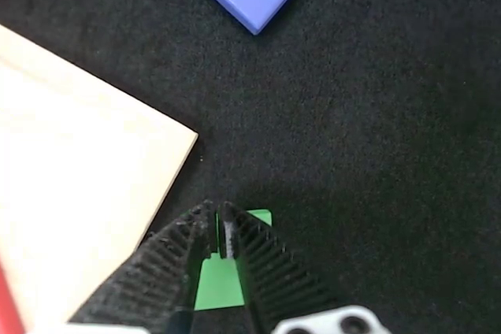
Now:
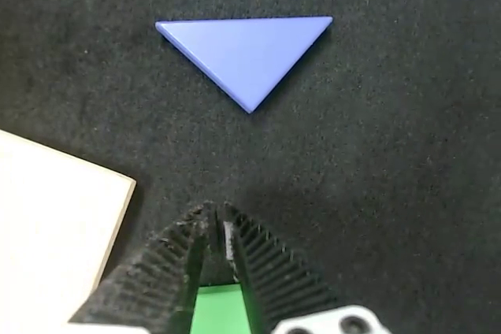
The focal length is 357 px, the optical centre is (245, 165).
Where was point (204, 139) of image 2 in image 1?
[209, 63]
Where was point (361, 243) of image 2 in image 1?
[369, 169]
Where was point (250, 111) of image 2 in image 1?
[255, 33]
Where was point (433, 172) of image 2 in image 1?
[442, 98]
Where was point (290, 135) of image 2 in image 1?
[296, 59]
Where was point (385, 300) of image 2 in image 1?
[393, 227]
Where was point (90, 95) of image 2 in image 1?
[91, 16]
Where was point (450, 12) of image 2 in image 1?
out of view
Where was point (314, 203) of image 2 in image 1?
[322, 129]
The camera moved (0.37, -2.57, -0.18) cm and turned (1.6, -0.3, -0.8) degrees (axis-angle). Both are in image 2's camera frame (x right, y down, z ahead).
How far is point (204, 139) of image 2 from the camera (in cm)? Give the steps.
Match in image 1: (209, 63)
Lens distortion: small
Without the rotation = (209, 63) rotated by (-1.6, 0.3, 0.8) degrees = (212, 73)
Disparity in y = 73 - 139 = -66 px
Pixels from centre = 73 - 165 = -92 px
Depth = (focal length * move down - pixels from centre * move ahead) / disparity = (357 * (-2.57) - (-92) * (-0.18)) / (-66) = (-917.49 - 16.56) / (-66) = -934.05 / (-66) = 14.2 cm
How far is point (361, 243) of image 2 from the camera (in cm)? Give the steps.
Match in image 1: (369, 169)
Lens distortion: small
Without the rotation = (369, 169) rotated by (-1.6, 0.3, 0.8) degrees = (371, 181)
Disparity in y = 181 - 243 = -62 px
Pixels from centre = 181 - 165 = 16 px
Depth = (focal length * move down - pixels from centre * move ahead) / disparity = (357 * (-2.57) - 16 * (-0.18)) / (-62) = (-917.49 - (-2.88)) / (-62) = -914.61 / (-62) = 14.8 cm
